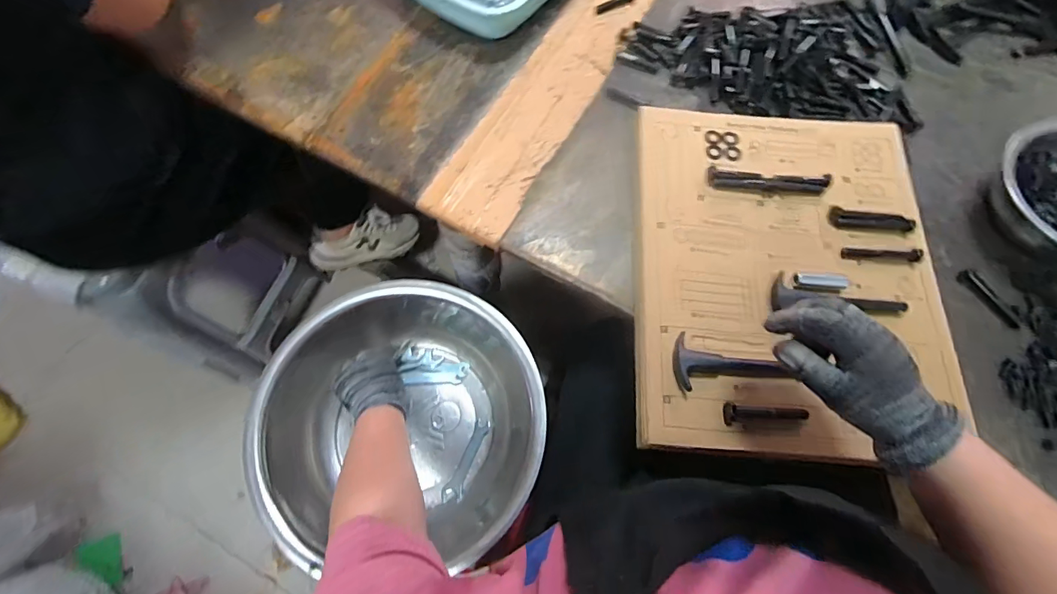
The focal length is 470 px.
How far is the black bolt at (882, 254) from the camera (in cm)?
48.5
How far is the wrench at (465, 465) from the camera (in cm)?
64.5
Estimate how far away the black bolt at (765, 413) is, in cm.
42.5
